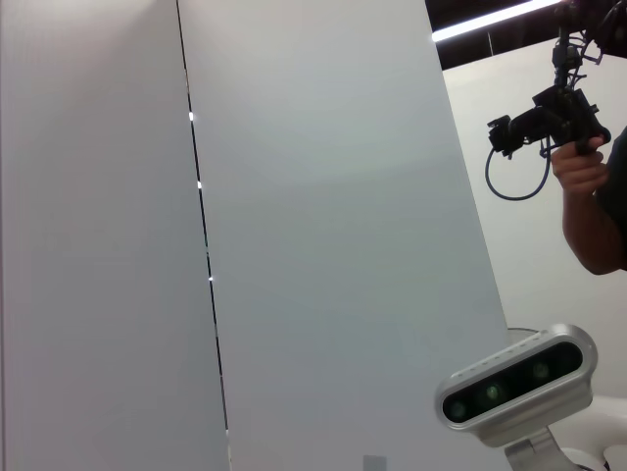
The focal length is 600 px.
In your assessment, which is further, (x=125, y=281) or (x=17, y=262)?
(x=125, y=281)

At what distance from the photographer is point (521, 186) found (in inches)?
104.79

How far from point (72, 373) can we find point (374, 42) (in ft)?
2.170

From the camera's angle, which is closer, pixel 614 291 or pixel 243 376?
pixel 243 376

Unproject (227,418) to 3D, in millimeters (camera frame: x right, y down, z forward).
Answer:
(-114, 260, 865)

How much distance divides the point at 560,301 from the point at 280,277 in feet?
6.838

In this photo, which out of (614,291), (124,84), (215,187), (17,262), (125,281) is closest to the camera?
(17,262)

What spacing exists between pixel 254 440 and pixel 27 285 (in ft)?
1.368

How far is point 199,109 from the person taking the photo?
1041 millimetres

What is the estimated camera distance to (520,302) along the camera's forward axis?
2.687 metres

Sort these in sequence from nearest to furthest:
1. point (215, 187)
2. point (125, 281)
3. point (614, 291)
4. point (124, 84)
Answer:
point (125, 281), point (124, 84), point (215, 187), point (614, 291)

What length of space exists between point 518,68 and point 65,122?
111.30 inches

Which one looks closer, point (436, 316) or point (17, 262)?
point (17, 262)

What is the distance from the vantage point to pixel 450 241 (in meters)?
0.822

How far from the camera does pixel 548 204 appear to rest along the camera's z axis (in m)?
2.725

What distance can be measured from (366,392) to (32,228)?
466mm

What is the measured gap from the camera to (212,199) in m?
0.981

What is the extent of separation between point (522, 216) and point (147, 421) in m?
2.401

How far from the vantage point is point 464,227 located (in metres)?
0.820

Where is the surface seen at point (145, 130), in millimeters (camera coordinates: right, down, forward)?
(-237, -158, 879)

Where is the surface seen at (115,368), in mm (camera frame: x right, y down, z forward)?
(-208, 142, 652)

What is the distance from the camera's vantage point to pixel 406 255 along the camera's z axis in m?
0.839

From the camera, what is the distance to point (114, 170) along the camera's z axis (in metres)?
0.766
